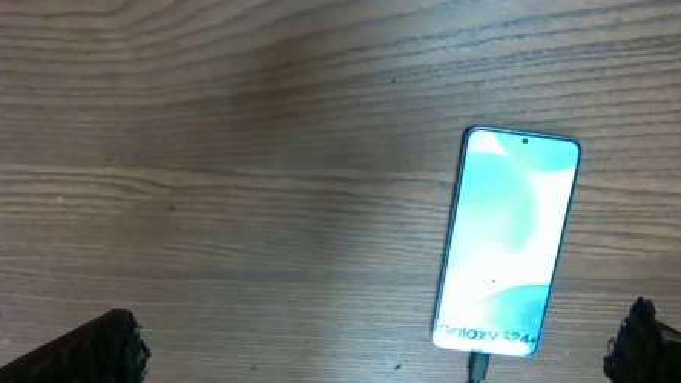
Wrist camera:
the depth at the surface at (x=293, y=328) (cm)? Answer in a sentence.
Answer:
The range from the camera to the surface at (x=293, y=328) is 36.5 centimeters.
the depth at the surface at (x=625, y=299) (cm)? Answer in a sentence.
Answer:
The range from the camera to the surface at (x=625, y=299) is 33.9 centimeters.
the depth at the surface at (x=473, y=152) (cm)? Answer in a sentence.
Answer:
The range from the camera to the surface at (x=473, y=152) is 31.0 centimeters.
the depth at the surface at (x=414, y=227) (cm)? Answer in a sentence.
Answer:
The range from the camera to the surface at (x=414, y=227) is 33.6 centimeters.
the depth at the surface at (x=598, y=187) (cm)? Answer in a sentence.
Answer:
The range from the camera to the surface at (x=598, y=187) is 31.8 centimeters.
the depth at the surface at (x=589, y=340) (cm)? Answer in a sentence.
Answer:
The range from the camera to the surface at (x=589, y=340) is 35.0 centimeters.
